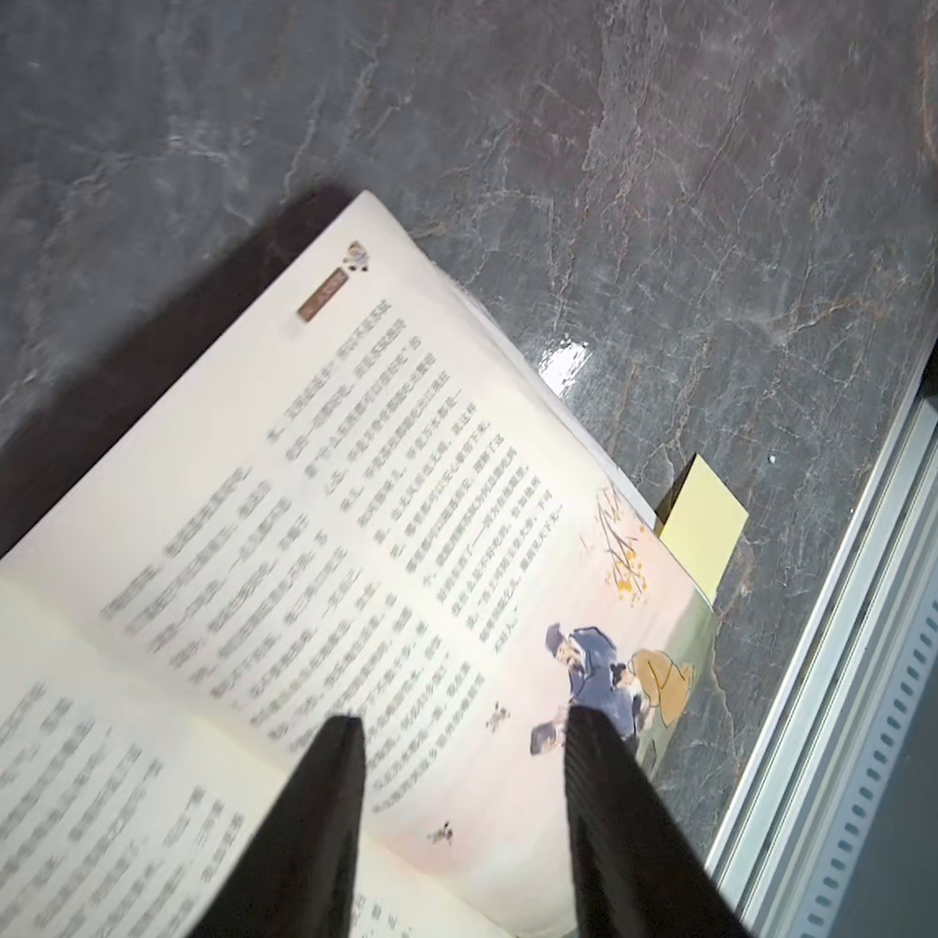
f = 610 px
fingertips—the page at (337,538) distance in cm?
11.9 centimetres
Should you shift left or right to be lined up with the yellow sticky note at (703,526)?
Right
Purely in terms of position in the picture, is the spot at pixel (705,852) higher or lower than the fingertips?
Lower
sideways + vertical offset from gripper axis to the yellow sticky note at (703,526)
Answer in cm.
Right: 12.2 centimetres; down: 10.8 centimetres
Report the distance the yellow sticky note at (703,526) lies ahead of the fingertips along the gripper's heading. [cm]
18.6 centimetres
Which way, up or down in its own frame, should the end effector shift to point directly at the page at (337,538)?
Down
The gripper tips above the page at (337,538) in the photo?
No
